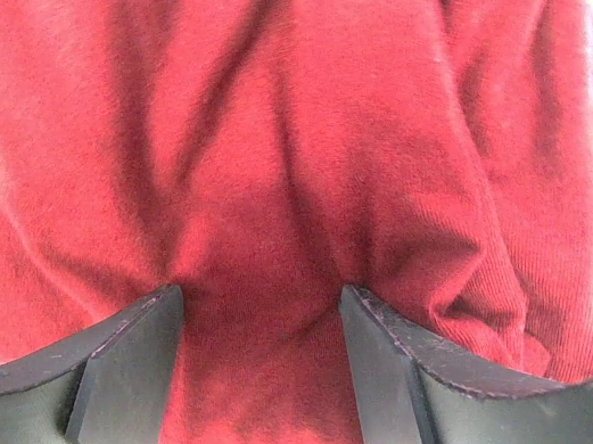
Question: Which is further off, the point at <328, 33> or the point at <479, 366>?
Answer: the point at <328, 33>

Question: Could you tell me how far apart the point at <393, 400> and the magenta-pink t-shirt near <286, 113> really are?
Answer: 0.086 metres

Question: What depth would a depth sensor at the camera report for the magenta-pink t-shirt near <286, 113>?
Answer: 0.136 metres

